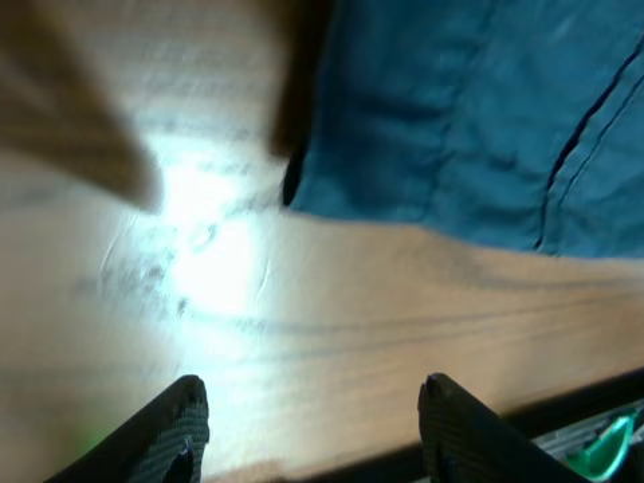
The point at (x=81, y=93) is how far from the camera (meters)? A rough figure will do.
Approx. 0.09 m
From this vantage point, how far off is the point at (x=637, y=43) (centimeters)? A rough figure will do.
Approx. 13 cm
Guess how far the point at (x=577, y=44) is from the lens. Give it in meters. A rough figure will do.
Approx. 0.13 m
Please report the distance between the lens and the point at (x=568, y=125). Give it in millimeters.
Approx. 145 mm
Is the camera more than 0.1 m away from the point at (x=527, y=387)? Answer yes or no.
Yes
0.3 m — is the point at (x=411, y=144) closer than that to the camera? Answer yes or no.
Yes
